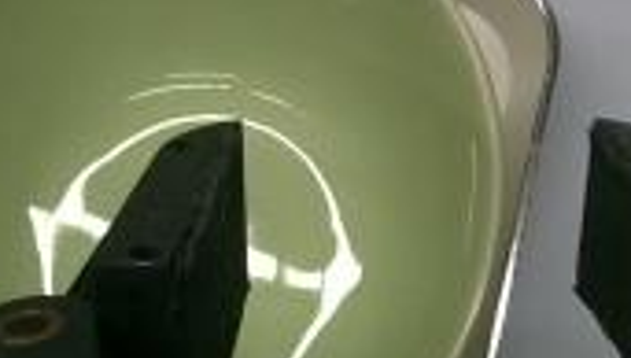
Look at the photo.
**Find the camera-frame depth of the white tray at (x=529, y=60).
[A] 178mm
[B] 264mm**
A

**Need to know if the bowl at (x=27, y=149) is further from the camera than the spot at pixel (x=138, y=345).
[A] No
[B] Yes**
B

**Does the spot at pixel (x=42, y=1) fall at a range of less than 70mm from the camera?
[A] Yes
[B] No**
B

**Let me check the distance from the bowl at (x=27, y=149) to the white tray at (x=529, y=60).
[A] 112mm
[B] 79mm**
A

